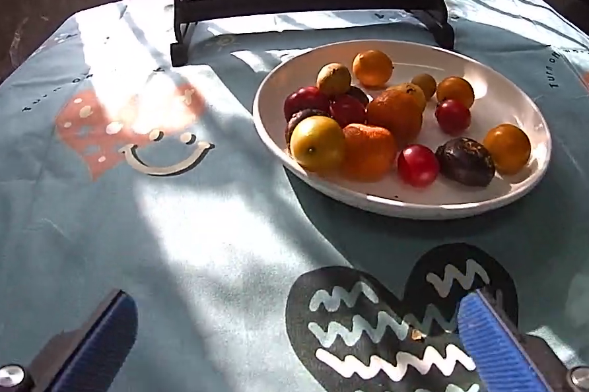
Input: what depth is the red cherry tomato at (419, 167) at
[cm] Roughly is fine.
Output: ~28 cm
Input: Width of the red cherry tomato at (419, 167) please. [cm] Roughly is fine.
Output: ~3 cm
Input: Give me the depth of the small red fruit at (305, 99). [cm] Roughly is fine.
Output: ~32 cm
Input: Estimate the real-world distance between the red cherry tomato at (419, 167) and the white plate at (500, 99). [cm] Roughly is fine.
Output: ~17 cm
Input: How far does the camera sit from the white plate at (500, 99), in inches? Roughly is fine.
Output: ~15 in
